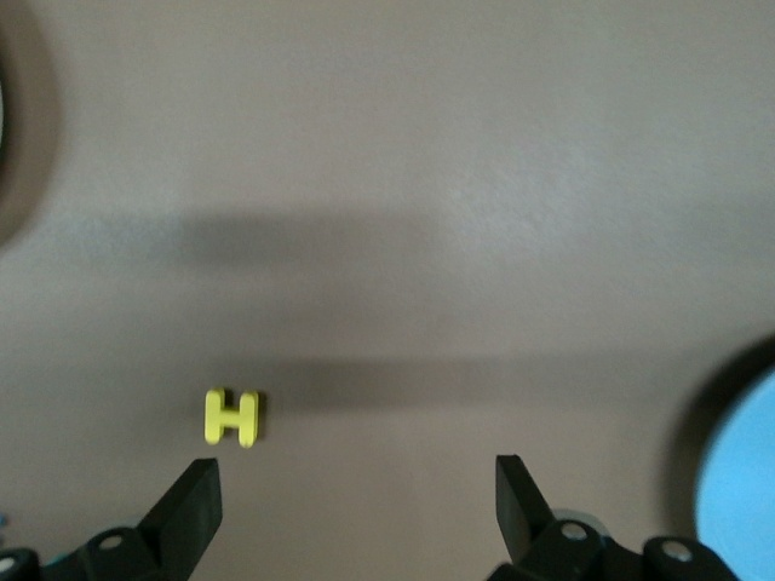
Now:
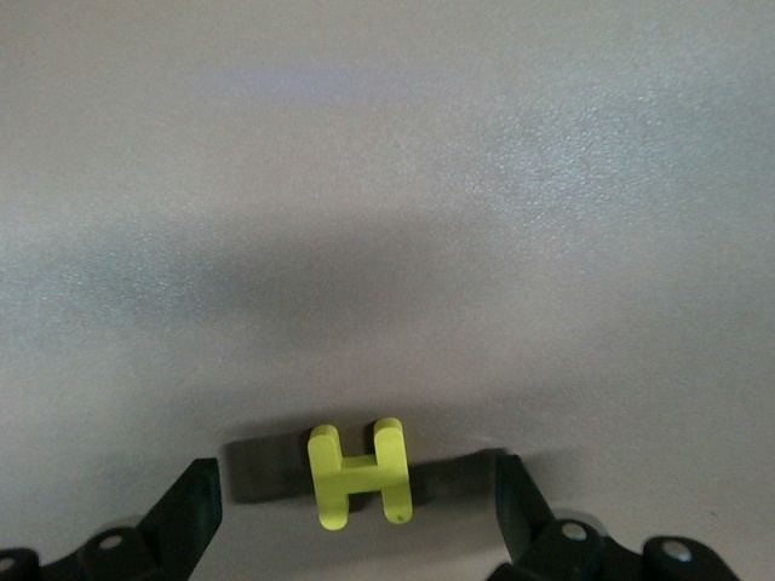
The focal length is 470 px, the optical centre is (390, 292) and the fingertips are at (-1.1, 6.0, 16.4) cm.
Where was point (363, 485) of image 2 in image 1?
[230, 423]
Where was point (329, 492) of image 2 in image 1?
[212, 423]
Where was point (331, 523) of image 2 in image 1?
[211, 440]
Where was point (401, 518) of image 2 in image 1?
[247, 444]
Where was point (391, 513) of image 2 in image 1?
[242, 440]
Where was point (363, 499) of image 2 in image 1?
[230, 431]
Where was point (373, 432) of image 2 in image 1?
[241, 396]
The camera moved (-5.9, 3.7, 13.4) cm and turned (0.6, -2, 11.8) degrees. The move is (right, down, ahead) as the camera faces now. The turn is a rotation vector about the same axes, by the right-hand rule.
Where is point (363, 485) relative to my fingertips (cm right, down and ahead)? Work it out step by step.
In image 1: (230, 423)
Lens distortion: small
With the camera's turn undone = (230, 423) rotated by (-0.6, 2, -11.8) degrees = (278, 455)
Shift in x = 278 - 363 = -85 px
Pixels from centre = 278 - 390 = -112 px
Depth = (focal length * move right - pixels from centre * move ahead) / shift = (470 * (-5.9) - (-112) * 13.4) / (-85) = (-2773 - (-1500.8)) / (-85) = -1272.2 / (-85) = 15.0 cm
Right of the camera = (x - centre x) * depth / focal length = (363 - 390) * 15.0 / 470 = -0.9 cm
Down from the camera = (y - centre y) * depth / focal length = (485 - 292) * 15.0 / 470 = 6.2 cm
Offset = (right, down, depth) - fingertips = (-0.9, 6.2, 15.0) - (-1.1, 6.0, 16.4) = (0.2, 0.2, -1.4) cm
If I closed now, would that point be between the fingertips? yes
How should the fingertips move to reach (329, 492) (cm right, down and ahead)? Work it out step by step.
In image 1: (212, 423)
Lens distortion: small
With the camera's turn undone = (212, 423) rotated by (-0.6, 2, -11.8) degrees = (260, 458)
Shift in x = 260 - 329 = -69 px
Pixels from centre = 260 - 390 = -130 px
Depth = (focal length * move right - pixels from centre * move ahead) / shift = (470 * (-5.9) - (-130) * 13.4) / (-69) = (-2773 - (-1742)) / (-69) = -1031 / (-69) = 14.9 cm
Right of the camera = (x - centre x) * depth / focal length = (329 - 390) * 14.9 / 470 = -1.9 cm
Down from the camera = (y - centre y) * depth / focal length = (492 - 292) * 14.9 / 470 = 6.3 cm
Offset = (right, down, depth) - fingertips = (-1.9, 6.3, 14.9) - (-1.1, 6.0, 16.4) = (-0.8, 0.3, -1.5) cm
If I closed now, would that point be between the fingertips? yes
